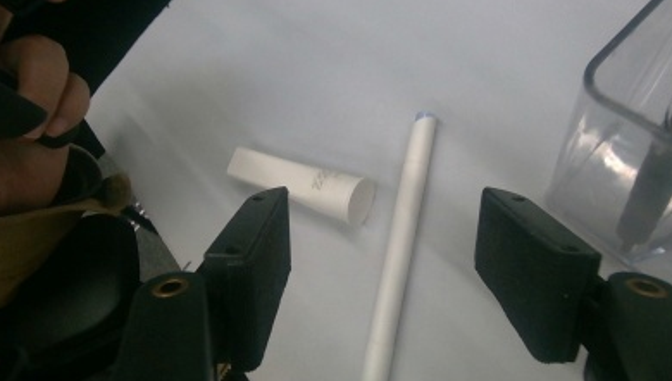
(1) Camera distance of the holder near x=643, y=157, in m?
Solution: 0.086 m
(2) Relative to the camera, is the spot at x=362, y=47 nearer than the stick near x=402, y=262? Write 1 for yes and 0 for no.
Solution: 0
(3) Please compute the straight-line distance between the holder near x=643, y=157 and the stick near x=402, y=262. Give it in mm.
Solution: 115 mm
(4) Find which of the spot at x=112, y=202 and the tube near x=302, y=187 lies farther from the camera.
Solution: The spot at x=112, y=202
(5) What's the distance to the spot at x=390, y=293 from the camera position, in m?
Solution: 0.181 m
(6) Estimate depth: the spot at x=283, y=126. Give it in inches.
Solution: 9.8 in
